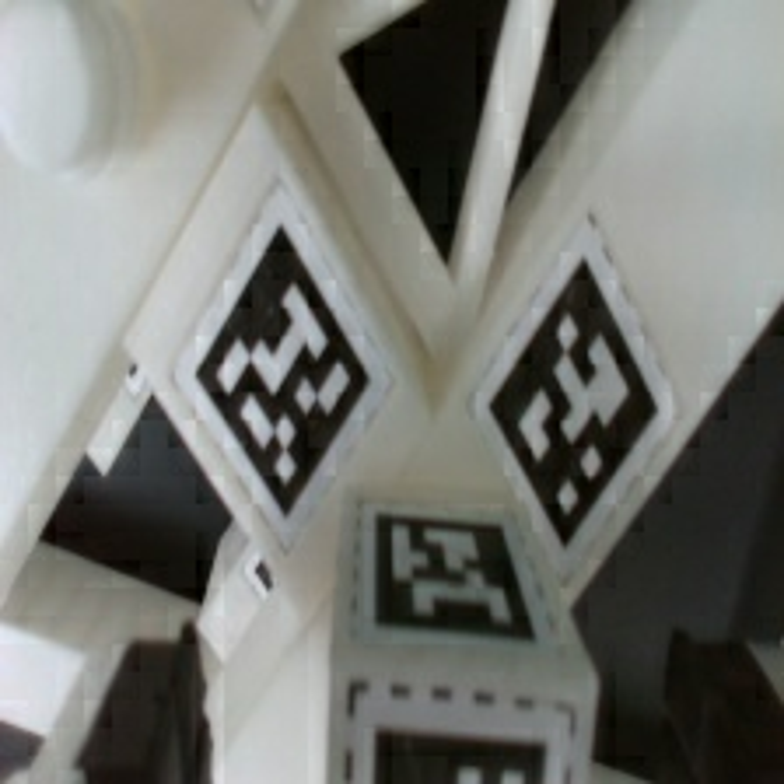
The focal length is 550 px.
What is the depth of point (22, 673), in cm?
16.6
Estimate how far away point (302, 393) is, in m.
0.088
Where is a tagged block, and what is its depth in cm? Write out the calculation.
Location: (456, 659)
Opposite edges: (334, 644), (579, 644)
Span in pixels = 579 - 334 = 245 px
True span ≈ 3.0 cm
Depth = focal length * true span / span in pixels = 550 * 3.0 / 245 = 6.7 cm
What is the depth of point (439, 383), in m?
0.092
